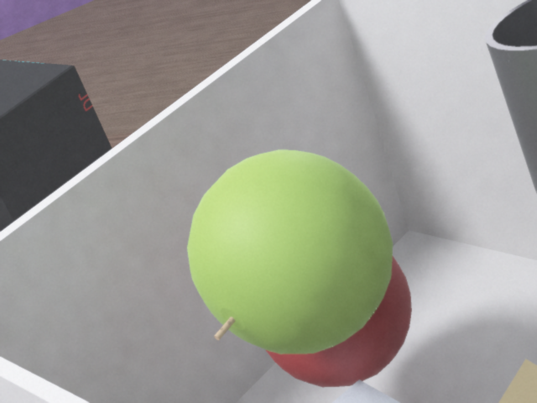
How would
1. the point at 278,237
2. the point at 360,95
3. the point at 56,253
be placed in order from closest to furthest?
the point at 278,237 → the point at 56,253 → the point at 360,95

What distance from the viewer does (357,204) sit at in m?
0.41

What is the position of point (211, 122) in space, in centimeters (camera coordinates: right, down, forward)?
(-2.9, -4.0, 54.0)

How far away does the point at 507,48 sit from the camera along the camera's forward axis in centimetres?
39.8

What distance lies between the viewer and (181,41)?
3314mm

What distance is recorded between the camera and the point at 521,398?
13.09 inches

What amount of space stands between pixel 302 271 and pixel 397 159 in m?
0.26

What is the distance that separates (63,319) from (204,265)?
11.6cm

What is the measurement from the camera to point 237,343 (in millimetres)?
581

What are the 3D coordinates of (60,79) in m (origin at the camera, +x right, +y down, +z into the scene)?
(-0.105, -0.061, 0.537)

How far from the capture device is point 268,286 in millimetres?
393

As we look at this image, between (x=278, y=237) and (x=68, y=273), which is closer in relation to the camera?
(x=278, y=237)

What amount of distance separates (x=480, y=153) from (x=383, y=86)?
0.07 m

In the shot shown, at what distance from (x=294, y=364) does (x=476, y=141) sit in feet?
0.59

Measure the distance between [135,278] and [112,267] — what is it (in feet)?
0.05

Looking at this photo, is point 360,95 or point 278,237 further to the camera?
point 360,95

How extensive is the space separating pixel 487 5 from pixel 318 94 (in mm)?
112

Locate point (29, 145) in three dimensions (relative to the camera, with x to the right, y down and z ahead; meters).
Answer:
(-0.118, -0.028, 0.528)

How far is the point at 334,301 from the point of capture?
15.65 inches

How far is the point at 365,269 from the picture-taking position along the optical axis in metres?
0.40

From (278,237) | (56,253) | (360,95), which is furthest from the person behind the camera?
(360,95)

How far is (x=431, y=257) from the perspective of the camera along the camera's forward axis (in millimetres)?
641
